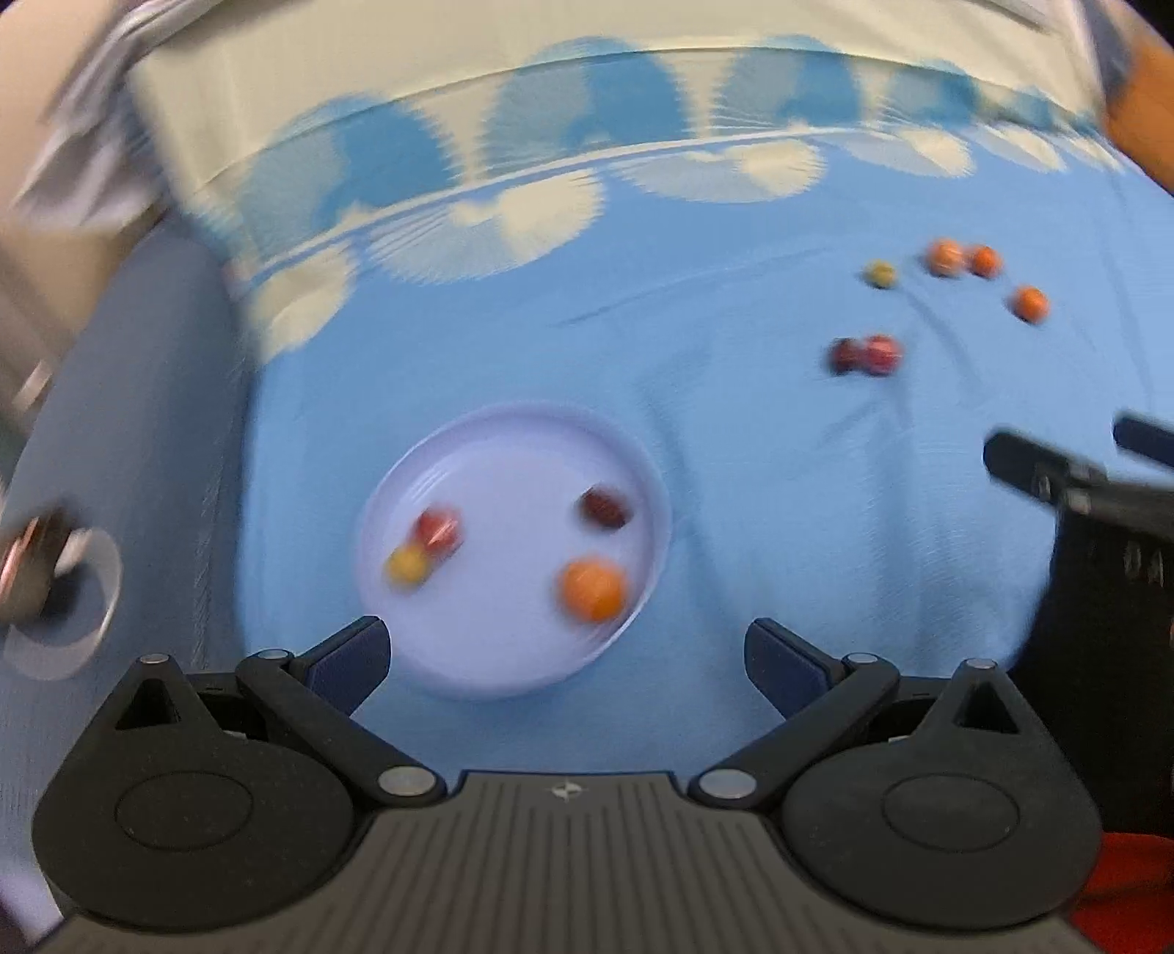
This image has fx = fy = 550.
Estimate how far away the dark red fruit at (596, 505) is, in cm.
35.6
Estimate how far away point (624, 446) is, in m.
0.351
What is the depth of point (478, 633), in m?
0.317
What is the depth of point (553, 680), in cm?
28.2
